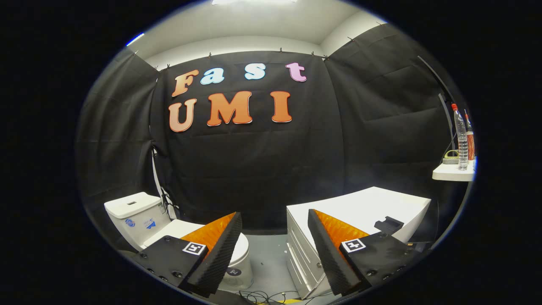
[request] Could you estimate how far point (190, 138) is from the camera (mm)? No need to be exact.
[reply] approximately 1162 mm
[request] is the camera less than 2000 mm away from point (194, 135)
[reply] yes
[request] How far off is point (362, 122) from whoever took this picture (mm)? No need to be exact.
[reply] approximately 1069 mm
